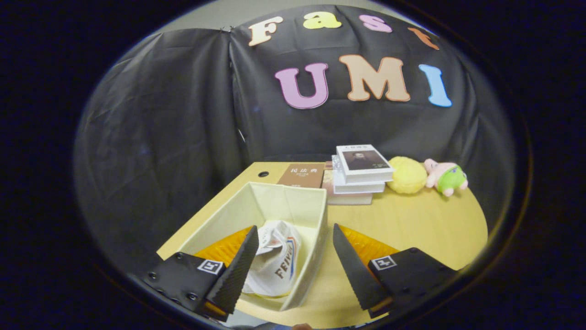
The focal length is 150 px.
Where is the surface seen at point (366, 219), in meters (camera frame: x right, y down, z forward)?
(0.203, 0.162, 0.385)

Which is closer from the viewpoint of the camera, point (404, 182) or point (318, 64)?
point (404, 182)

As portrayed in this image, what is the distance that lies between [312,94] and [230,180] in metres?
0.786

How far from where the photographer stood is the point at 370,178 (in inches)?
16.80

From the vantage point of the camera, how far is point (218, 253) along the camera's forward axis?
84 mm

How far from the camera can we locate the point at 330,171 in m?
0.590

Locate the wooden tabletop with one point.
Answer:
(421, 229)

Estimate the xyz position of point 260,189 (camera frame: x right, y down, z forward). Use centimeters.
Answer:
(-8.5, 5.2, 35.0)

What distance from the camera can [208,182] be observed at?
75.6 cm

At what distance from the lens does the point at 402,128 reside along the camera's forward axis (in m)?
0.672

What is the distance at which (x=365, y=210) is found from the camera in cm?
41.7

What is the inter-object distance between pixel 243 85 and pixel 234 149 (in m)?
0.506

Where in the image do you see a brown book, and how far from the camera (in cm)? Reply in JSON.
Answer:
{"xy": [302, 175], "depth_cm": 59.7}

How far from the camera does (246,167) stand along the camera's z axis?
101.0cm

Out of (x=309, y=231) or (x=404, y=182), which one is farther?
(x=404, y=182)

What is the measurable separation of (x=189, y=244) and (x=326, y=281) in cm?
28.6

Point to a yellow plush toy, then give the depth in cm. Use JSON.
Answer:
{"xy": [408, 175], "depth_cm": 40.7}

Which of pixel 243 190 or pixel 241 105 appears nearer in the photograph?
pixel 243 190

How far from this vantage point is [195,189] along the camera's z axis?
0.673m

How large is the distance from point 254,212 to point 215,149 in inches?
24.58
